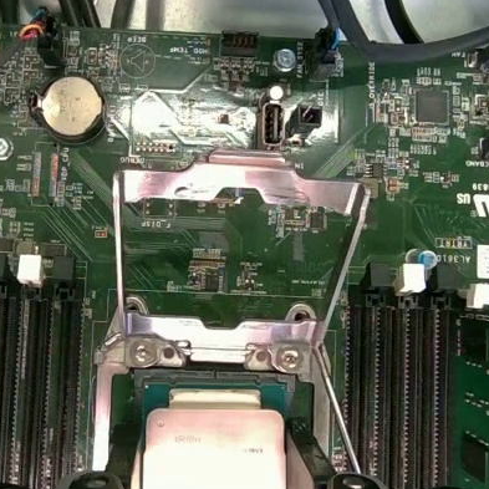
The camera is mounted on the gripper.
1. which way does the board at x=233, y=258 move in the image to get to the chip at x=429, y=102, up or down?
up
2. With respect to the board at x=233, y=258, is the chip on the right or the left as seen in the photo?
right
3. Is the chip too wide for the jaws at an opening of 24 mm? Yes or no?
No.
